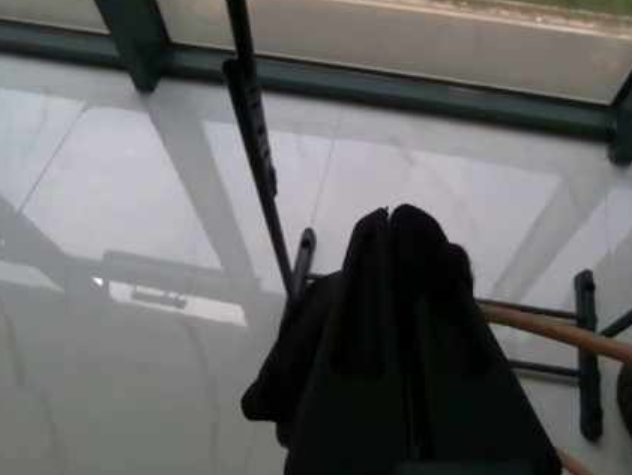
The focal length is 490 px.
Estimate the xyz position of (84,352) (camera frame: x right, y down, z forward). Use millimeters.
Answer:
(-522, 261, 1143)

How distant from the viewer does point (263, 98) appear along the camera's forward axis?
58.37 inches

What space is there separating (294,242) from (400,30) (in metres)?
0.644

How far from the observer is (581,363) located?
1072mm

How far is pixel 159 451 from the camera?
1.034m

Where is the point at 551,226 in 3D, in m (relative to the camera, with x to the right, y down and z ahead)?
(0.633, -0.030, 1.265)

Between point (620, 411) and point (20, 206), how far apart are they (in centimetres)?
154.5

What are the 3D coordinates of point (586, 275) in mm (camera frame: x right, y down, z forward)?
(662, 94, 1147)

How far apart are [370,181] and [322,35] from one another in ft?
1.446

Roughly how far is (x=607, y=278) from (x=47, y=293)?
138.7 cm

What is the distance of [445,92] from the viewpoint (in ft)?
4.637

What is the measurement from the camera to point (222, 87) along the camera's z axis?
1.503 m

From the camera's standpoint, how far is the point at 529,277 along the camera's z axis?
1.203m

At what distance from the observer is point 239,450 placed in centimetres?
103.6

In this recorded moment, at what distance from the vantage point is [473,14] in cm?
122.5

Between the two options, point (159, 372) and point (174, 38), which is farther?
point (174, 38)

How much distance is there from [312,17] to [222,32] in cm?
29.0

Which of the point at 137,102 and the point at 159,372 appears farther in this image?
the point at 137,102

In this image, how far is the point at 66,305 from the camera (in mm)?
1196

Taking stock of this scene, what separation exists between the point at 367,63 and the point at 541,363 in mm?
949
